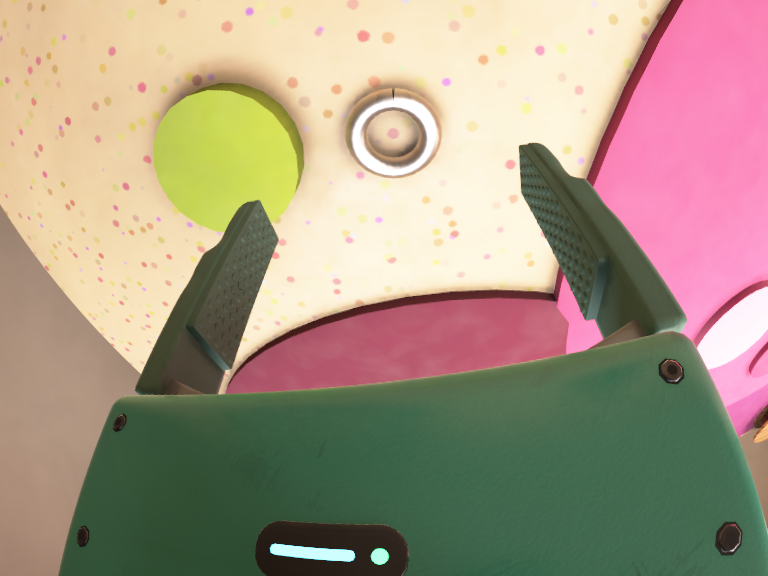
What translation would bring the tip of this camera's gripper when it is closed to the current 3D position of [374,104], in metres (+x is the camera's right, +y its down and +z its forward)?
(-0.008, -0.081, 0.076)

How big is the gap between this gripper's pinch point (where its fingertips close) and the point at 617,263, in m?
0.093

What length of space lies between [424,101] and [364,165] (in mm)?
62

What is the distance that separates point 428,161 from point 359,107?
0.201 feet

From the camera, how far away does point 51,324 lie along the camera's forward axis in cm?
82.6

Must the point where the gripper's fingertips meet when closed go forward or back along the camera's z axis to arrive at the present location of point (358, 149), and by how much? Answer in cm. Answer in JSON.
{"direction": "forward", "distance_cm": 9.9}

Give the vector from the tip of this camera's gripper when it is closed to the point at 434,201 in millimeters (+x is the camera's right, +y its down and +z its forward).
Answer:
(38, -31, 143)

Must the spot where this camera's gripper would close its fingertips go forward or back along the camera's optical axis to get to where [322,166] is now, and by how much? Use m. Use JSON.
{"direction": "forward", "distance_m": 0.124}

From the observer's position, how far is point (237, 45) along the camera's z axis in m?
0.198

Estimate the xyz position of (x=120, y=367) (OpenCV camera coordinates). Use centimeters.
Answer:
(-97.9, 29.5, 109.8)

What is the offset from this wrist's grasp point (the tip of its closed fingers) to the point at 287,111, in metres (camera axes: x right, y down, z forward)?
(-0.071, -0.088, 0.093)

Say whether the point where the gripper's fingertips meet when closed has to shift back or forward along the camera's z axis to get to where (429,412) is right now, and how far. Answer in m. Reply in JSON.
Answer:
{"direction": "back", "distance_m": 0.096}

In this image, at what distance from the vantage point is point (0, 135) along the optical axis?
0.210 metres

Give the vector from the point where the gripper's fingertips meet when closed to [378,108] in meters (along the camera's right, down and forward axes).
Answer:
(-0.006, -0.079, 0.078)

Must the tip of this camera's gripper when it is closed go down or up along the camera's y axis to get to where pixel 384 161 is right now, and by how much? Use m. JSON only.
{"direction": "up", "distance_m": 0.052}

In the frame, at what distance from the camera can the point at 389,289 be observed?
0.352 metres

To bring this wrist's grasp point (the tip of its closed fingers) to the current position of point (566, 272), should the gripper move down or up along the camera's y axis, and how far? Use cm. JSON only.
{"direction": "down", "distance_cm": 3.3}

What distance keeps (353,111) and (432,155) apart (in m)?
0.062

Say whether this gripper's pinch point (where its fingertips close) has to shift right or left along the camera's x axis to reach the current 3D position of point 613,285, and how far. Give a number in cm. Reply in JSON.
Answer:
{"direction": "right", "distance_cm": 5.1}

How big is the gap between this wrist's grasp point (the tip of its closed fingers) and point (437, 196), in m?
0.150
